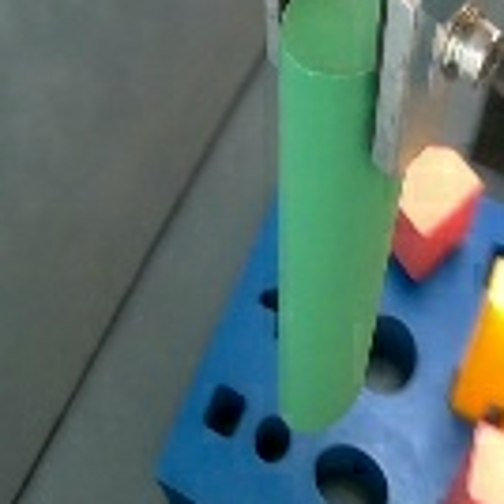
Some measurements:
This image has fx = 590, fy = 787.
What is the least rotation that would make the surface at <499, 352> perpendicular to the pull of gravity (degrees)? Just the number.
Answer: 89
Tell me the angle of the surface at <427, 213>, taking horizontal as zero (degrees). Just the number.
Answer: 2
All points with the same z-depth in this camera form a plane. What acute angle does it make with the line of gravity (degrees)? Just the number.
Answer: 58
